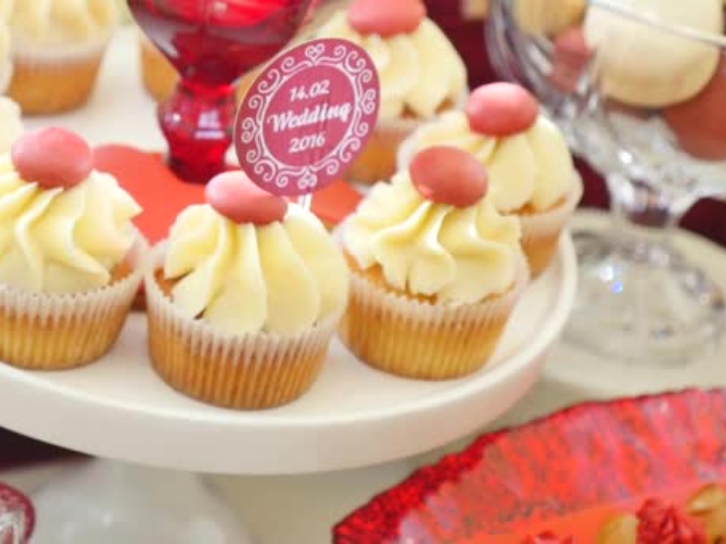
Q: From the camera, how far is the cupcake at (42, 256)? Measure in inches.
A: 25.5 in.
Q: Which sits in front relative to the camera, the glass footed bowl base or the paper cupcake liner at (34, 312)?
A: The paper cupcake liner.
Q: Of the two, the red sign on stick at (308, 116) and the spot at (631, 51), which one is farther back?
A: The spot at (631, 51).
Q: What is the distance between the white frosting swirl at (43, 229) and the red sign on stick at (308, 116), measured point to point? Measure in inches.
A: 3.7 in.
